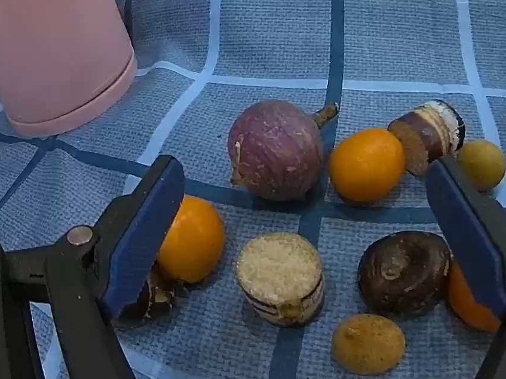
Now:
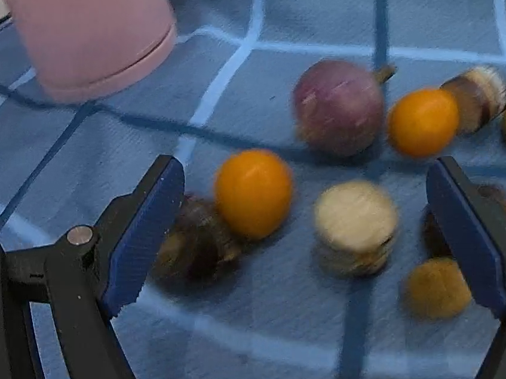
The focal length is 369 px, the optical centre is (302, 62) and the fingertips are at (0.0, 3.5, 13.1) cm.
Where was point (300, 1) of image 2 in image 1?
[257, 32]
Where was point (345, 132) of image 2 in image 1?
[278, 178]
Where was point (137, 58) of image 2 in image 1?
[95, 93]
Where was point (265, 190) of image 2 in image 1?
[195, 236]
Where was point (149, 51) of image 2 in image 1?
[109, 85]
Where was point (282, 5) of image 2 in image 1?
[238, 36]
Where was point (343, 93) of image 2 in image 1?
[276, 137]
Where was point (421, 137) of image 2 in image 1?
[362, 181]
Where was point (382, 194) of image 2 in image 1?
[310, 246]
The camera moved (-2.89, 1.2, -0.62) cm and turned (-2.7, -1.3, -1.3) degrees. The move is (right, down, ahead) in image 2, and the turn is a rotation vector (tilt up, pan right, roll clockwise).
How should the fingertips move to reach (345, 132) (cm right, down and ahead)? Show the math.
In image 1: (278, 178)
Lens distortion: small
With the camera's turn undone = (278, 178) rotated by (2.7, 1.3, 1.3) degrees = (284, 159)
Parallax in x = 284 - 345 = -61 px
Pixels from centre = 284 - 302 = -18 px
Depth = (focal length * move right - pixels from centre * move ahead) / parallax = (369 * (-2.89) - (-18) * (-0.62)) / (-61) = (-1066.41 - 11.16) / (-61) = -1077.57 / (-61) = 17.7 cm
Right of the camera = (x - centre x) * depth / focal length = (345 - 302) * 17.7 / 369 = 2.1 cm
Down from the camera = (y - centre y) * depth / focal length = (132 - 62) * 17.7 / 369 = 3.4 cm
Offset = (right, down, depth) - fingertips = (2.1, 3.4, 17.7) - (0.0, 3.5, 13.1) = (2.1, -0.1, 4.6) cm
Would the fingertips close on that exact spot? no
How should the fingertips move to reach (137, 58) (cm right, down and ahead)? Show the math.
In image 1: (95, 93)
Lens distortion: too large to triangulate
Depth ~ 26.0 cm
Right of the camera ~ -12.5 cm
Down from the camera ~ -0.3 cm
Offset = (right, down, depth) - fingertips = (-12.5, -0.3, 26.0) - (0.0, 3.5, 13.1) = (-12.5, -3.8, 12.9) cm
Would the fingertips close on that exact spot? no
